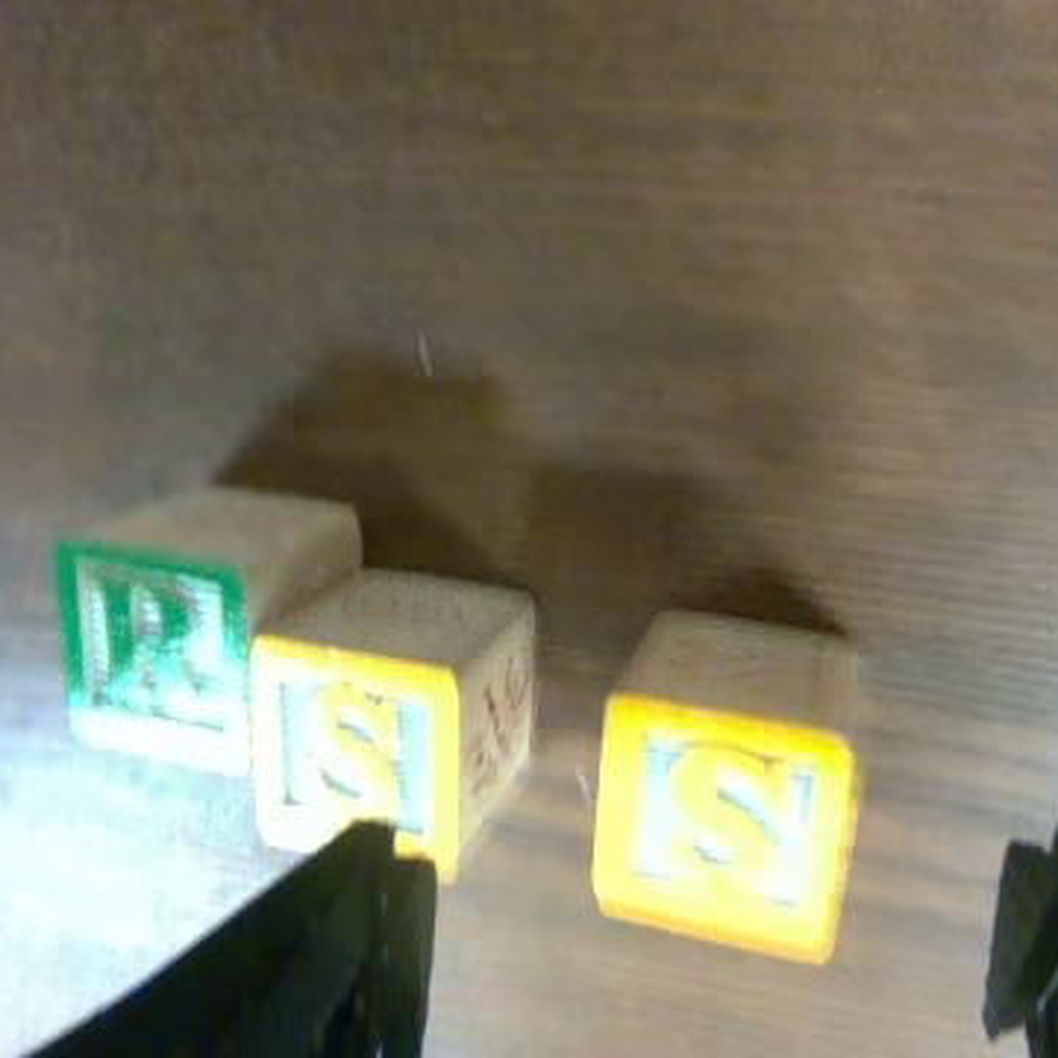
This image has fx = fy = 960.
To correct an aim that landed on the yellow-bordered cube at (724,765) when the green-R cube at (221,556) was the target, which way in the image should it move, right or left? Left
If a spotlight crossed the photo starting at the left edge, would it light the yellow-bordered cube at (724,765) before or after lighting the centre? After
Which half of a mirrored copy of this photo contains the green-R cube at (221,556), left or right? Right
